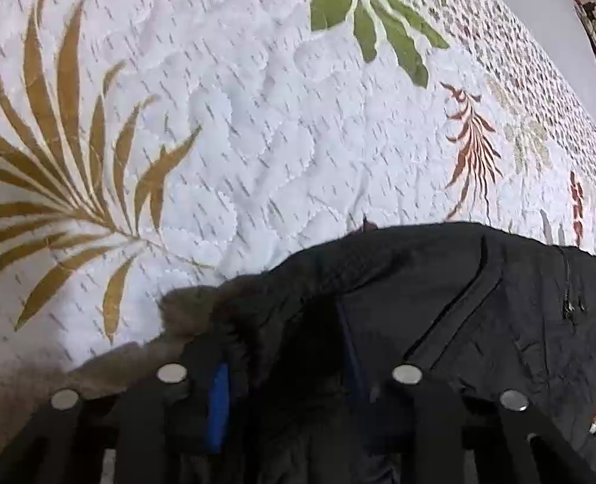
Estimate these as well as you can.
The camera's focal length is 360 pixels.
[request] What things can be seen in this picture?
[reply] There is a patterned quilt, a black piece of clothing with a zipper, and parts of the black gripper.
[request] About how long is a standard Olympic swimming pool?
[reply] 50 metres
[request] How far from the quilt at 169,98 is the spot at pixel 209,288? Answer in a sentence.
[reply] The distance separating the spot at pixel 209,288 and the quilt at 169,98 is roughly 2.4in.
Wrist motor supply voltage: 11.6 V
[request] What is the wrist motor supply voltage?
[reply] 11.6 V
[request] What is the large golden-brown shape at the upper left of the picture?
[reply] It is a printed leaf or palm frond design on the fabric.
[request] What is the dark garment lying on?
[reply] The dark garment is lying on a white quilt with a leaf pattern.
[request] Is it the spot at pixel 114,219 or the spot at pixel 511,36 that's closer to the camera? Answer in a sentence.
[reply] Comparing the spot at pixel 114,219 with the spot at pixel 511,36, the nearer to the camera is the spot at pixel 114,219.
